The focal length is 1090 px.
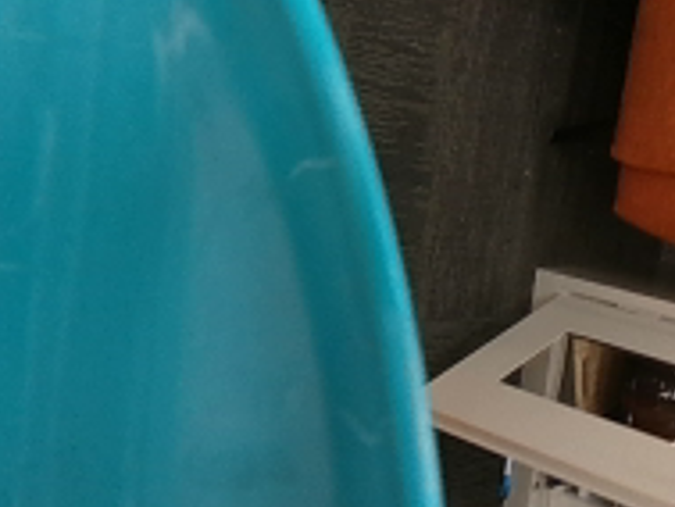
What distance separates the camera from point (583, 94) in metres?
1.95

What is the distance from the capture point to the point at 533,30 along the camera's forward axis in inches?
71.26

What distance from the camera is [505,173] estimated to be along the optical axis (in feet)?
6.04

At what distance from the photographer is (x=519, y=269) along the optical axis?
1927 millimetres

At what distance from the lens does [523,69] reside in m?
1.81

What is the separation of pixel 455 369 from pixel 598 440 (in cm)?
28.7

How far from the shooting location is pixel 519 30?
178.4 cm

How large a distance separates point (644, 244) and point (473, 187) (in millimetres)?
573

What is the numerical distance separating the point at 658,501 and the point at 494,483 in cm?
63.7

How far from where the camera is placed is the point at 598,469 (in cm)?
145.7

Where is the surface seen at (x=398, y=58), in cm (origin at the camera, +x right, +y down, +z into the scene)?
(9.0, -28.9, 160.4)

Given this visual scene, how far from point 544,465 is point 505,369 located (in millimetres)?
253

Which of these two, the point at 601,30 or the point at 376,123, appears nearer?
the point at 376,123

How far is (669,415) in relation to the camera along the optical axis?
6.461 ft

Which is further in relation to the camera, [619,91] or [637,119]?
[619,91]

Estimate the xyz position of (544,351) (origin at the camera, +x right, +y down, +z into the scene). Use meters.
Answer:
(0.357, 0.168, 1.895)

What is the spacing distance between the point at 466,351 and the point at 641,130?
0.47 metres

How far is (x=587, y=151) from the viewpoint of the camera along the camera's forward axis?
6.547 feet

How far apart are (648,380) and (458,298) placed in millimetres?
413

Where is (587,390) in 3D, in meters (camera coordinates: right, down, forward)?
(0.449, 0.246, 1.985)
